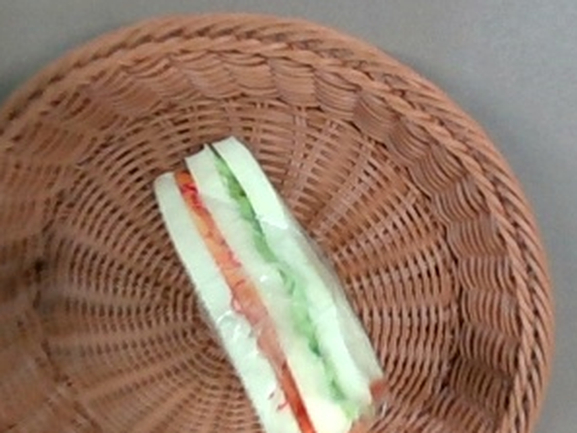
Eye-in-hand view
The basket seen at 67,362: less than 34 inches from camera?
Yes

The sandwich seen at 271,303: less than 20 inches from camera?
Yes

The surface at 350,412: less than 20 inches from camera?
Yes

